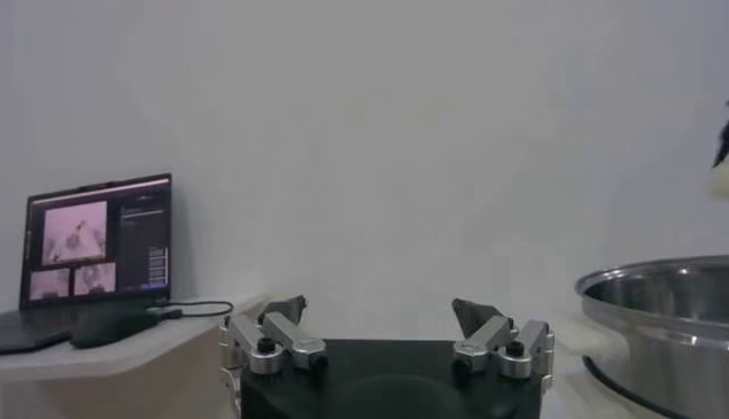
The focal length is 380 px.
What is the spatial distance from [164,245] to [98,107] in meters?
0.39

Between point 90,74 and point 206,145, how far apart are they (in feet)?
1.18

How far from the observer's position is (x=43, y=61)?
0.90 m

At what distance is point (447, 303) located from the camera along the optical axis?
2.207ft

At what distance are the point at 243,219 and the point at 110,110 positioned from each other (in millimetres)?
421

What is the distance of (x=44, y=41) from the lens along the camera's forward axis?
90.1 centimetres

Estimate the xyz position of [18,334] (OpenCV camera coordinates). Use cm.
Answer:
(-50.3, 18.2, 54.6)

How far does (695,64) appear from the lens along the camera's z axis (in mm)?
587

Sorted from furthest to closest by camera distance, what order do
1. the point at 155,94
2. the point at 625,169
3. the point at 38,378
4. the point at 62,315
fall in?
the point at 155,94 > the point at 62,315 > the point at 625,169 > the point at 38,378

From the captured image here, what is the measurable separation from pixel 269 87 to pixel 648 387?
738mm

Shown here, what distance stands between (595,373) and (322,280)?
48.5 cm

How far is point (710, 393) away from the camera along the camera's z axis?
24.2 centimetres

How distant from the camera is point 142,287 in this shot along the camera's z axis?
74.9cm

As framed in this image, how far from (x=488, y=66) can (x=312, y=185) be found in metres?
0.39

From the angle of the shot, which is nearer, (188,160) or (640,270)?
(640,270)

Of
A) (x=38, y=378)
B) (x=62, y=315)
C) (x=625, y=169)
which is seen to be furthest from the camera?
(x=62, y=315)

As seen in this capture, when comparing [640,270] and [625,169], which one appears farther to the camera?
[625,169]

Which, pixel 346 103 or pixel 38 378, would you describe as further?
pixel 346 103

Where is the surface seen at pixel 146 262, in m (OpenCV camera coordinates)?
(-0.440, 0.106, 0.757)

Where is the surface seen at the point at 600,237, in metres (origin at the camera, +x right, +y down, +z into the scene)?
(0.390, 0.045, 0.617)

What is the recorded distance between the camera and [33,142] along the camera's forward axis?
897 millimetres

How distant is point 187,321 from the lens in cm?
55.0

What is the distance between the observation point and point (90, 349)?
457 millimetres
